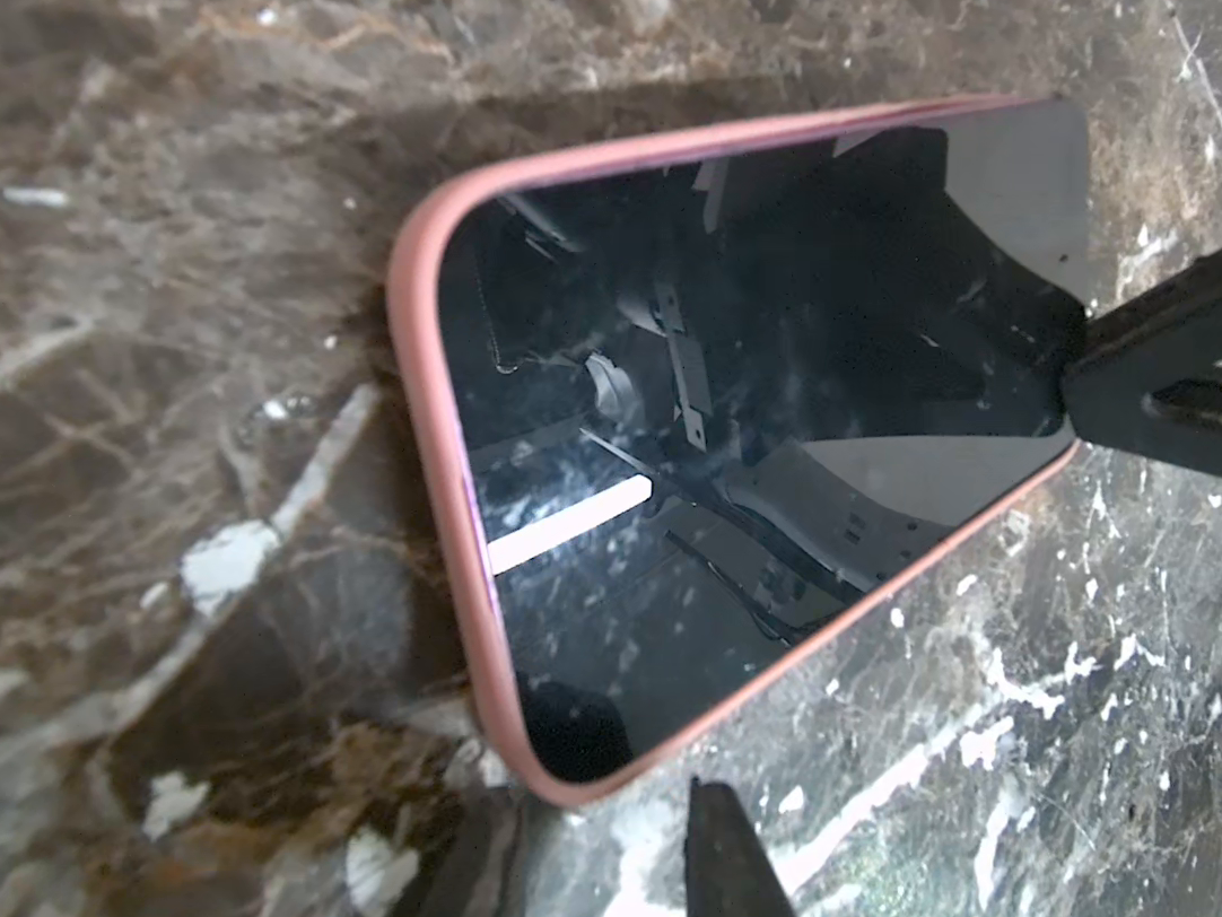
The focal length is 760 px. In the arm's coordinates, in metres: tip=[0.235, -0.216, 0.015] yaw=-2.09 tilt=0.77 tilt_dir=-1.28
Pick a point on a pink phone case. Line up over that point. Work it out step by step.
Pink phone case: pixel (415, 267)
Where the gripper would land: (553, 807)
Gap right in the picture ≈ -0.025 m
Gap up in the picture ≈ 0.063 m
Picture right, in the arm's axes = (cos(yaw), sin(yaw)) = (cos(-2.09), sin(-2.09)) = (-0.496, -0.868)
Picture up, in the arm's axes = (-sin(yaw), cos(yaw)) = (0.868, -0.496)
Move = gap right × picture right + gap up × picture up = -0.025 × (-0.496, -0.868) + 0.063 × (0.868, -0.496) = (0.067, -0.010) m
Goal = tip + move = (0.235, -0.216) + (0.067, -0.010) = (0.302, -0.226) m
Length of the move = √(0.067² + (-0.010)²) = 0.068 m
Already lined up (within 0.02 m)? 0.068 ≥ 0.02, so no
